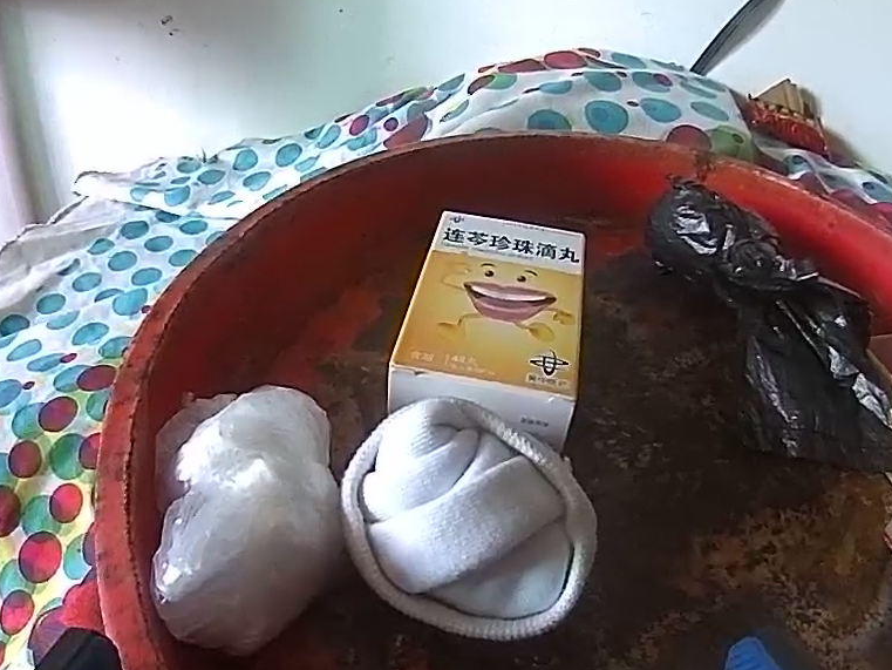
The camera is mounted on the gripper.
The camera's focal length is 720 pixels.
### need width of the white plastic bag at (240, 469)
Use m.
0.038

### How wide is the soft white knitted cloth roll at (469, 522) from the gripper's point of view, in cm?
5.6

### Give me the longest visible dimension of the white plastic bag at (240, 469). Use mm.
57

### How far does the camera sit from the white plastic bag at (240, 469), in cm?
15.1

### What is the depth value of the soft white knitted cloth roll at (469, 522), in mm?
141

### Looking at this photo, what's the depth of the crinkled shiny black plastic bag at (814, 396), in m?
0.209

